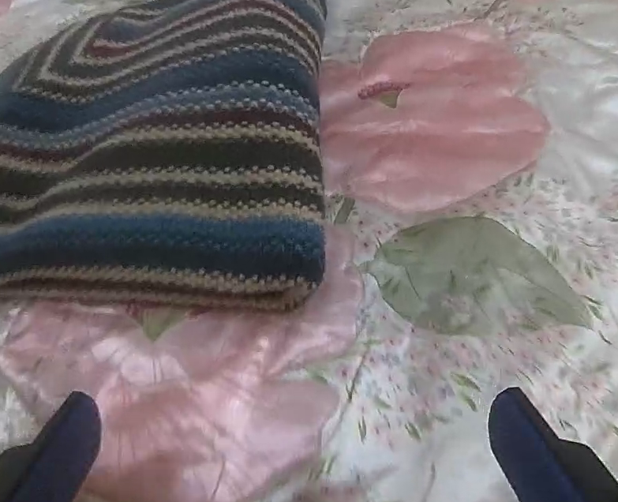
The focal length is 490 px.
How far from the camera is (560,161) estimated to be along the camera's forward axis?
26.5cm

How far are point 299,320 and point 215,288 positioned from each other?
45 millimetres

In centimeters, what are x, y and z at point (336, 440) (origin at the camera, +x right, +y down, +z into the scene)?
(1.3, 8.6, 21.0)

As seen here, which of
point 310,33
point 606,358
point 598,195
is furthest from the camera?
point 310,33

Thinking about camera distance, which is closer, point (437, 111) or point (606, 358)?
point (606, 358)

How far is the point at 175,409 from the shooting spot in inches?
8.87

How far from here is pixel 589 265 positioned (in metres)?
0.232

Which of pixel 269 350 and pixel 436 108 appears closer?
pixel 269 350

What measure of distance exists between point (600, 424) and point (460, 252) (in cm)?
11.5

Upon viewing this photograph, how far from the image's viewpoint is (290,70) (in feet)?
0.825

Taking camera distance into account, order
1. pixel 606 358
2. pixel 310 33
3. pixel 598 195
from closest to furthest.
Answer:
pixel 606 358 → pixel 598 195 → pixel 310 33

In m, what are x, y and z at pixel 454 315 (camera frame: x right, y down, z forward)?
(0.071, 0.031, 0.230)

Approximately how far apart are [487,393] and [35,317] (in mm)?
256

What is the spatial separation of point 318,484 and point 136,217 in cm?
15.8

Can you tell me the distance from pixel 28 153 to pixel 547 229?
0.311 m

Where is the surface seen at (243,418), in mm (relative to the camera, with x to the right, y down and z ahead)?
(-31, 80, 221)

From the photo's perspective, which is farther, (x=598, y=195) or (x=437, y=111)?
(x=437, y=111)

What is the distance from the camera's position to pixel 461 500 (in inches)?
7.37

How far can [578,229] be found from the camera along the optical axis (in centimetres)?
24.3

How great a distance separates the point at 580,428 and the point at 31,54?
431mm

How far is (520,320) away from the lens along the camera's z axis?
0.731 ft

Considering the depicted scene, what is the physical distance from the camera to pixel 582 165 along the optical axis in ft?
0.859

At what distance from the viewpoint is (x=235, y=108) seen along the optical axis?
0.805 feet
